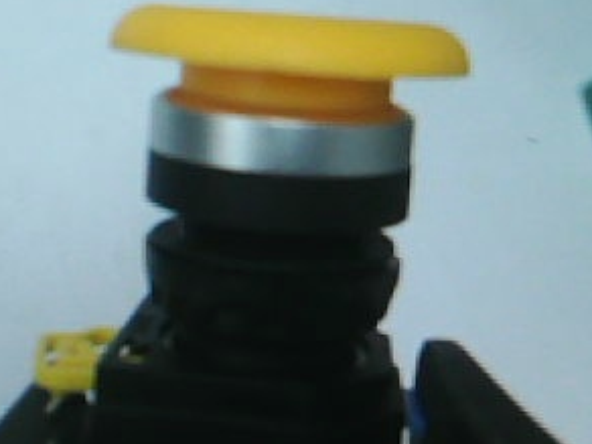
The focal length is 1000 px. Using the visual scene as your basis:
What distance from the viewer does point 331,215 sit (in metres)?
0.099

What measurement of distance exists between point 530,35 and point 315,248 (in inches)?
7.94

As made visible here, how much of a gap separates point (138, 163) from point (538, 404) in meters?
0.127

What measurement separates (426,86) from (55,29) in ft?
0.336

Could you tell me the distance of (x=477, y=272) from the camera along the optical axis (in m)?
0.279

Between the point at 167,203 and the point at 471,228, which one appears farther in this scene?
the point at 471,228

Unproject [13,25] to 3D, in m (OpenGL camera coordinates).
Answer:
(-0.074, 0.051, -0.255)

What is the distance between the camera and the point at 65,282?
10.06 inches

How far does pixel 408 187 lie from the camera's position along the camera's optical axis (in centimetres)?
10.6

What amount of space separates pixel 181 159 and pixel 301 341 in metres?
0.022

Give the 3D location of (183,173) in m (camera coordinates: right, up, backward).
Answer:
(-0.011, 0.005, -0.100)

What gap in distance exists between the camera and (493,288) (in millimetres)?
280

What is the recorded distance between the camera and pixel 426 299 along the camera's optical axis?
0.903 ft

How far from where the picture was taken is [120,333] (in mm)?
109

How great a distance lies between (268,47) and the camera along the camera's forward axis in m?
0.094

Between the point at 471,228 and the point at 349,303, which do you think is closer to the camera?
the point at 349,303

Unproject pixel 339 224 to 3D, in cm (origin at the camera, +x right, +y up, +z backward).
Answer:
(0.4, 0.0, -10.0)

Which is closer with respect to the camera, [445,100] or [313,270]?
[313,270]

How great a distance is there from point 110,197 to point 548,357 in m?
0.127

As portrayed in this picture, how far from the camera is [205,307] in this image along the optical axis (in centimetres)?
10.1

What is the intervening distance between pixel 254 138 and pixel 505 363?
0.651ft
